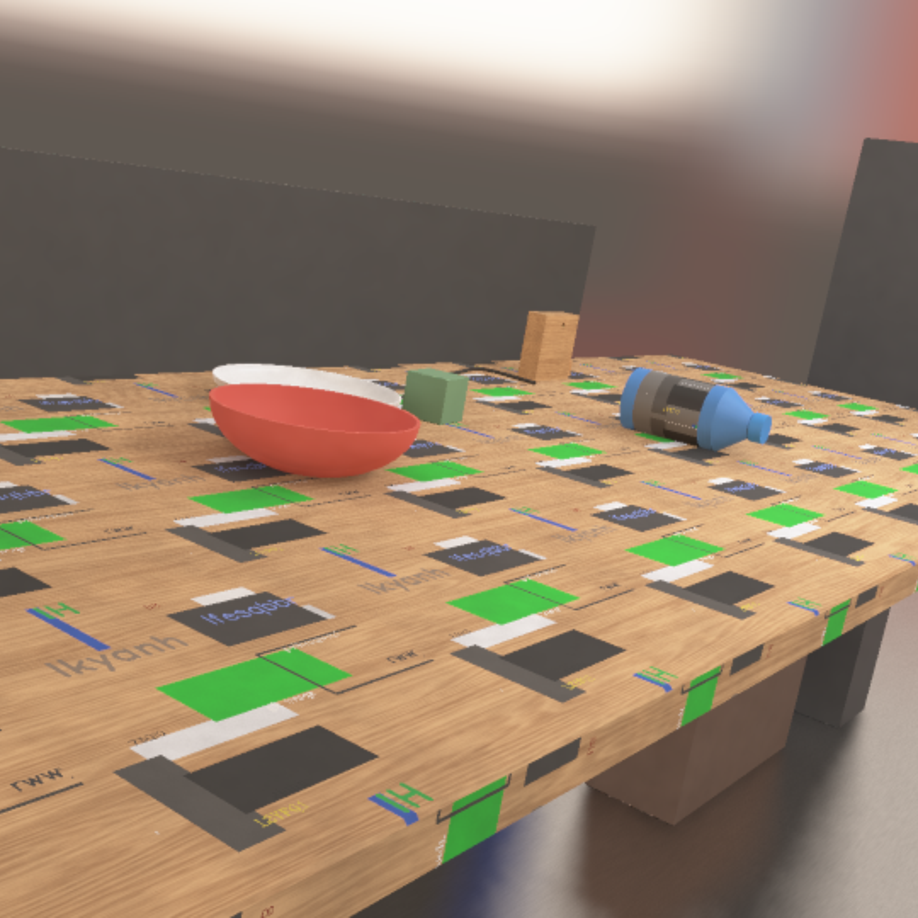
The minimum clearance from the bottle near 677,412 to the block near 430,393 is 19 cm.
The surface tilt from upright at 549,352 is 0 degrees.
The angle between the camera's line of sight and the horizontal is 12 degrees.
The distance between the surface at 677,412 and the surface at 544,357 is 33 cm.
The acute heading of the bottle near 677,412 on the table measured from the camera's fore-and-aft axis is 61 degrees.
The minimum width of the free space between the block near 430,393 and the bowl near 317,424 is 19 cm.
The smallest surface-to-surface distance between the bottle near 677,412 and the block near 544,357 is 24 cm.
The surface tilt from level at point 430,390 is 90 degrees.
